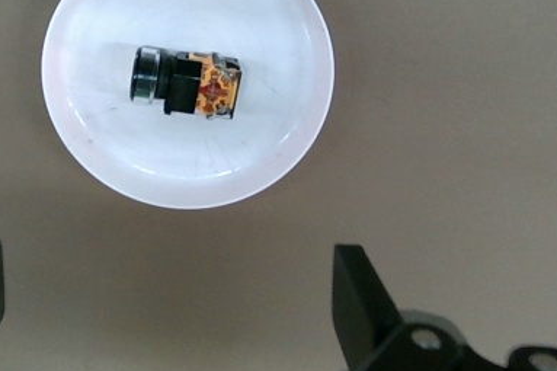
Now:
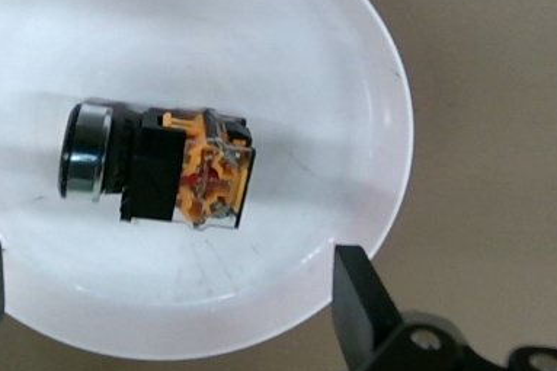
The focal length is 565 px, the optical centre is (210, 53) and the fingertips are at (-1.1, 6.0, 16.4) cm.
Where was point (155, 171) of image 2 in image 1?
[184, 84]
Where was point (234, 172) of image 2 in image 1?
[230, 85]
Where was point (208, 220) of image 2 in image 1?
[214, 114]
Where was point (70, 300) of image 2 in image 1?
[131, 174]
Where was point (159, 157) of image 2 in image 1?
[187, 76]
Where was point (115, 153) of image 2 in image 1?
[162, 74]
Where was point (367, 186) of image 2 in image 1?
[309, 101]
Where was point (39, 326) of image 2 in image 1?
[114, 186]
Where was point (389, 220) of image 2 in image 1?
[321, 122]
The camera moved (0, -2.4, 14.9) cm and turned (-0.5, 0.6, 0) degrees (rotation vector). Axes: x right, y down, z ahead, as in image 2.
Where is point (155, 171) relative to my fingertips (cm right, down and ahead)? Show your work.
In image 1: (184, 84)
Lens distortion: small
Corrected for the turn = (184, 84) rotated by (0.5, -0.6, 0) degrees = (178, 79)
Parallax in y = 79 − 171 = -92 px
Pixels from centre = 79 − 53 = 26 px
Depth = (focal length × move down − pixels from centre × move ahead) / parallax = (565 × (-2.4) − 26 × 14.9) / (-92) = (-1356 − 387.4) / (-92) = -1743.4 / (-92) = 18.9 cm
Right of the camera = (x − centre x) × depth / focal length = (155 − 210) × 18.9 / 565 = -1.8 cm
Down from the camera = (y − centre y) × depth / focal length = (171 − 53) × 18.9 / 565 = 3.9 cm
Offset = (right, down, depth) − fingertips = (-1.8, 3.9, 18.9) − (-1.1, 6.0, 16.4) = (-0.7, -2.1, 2.5) cm
Would the fingertips close on that exact spot? no
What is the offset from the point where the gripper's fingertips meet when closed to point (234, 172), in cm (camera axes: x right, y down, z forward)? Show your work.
In image 1: (230, 85)
Lens distortion: small
Corrected for the turn = (230, 85) rotated by (0.5, -0.6, 0) degrees = (224, 80)
Parallax in y = 80 − 172 = -92 px
Pixels from centre = 80 − 53 = 27 px
Depth = (focal length × move down − pixels from centre × move ahead) / parallax = (565 × (-2.4) − 27 × 14.9) / (-92) = (-1356 − 402.3) / (-92) = -1758.3 / (-92) = 19.1 cm
Right of the camera = (x − centre x) × depth / focal length = (234 − 210) × 19.1 / 565 = 0.8 cm
Down from the camera = (y − centre y) × depth / focal length = (172 − 53) × 19.1 / 565 = 4.0 cm
Offset = (right, down, depth) − fingertips = (0.8, 4.0, 19.1) − (-1.1, 6.0, 16.4) = (1.9, -2.0, 2.7) cm
Would the fingertips close on that exact spot? no
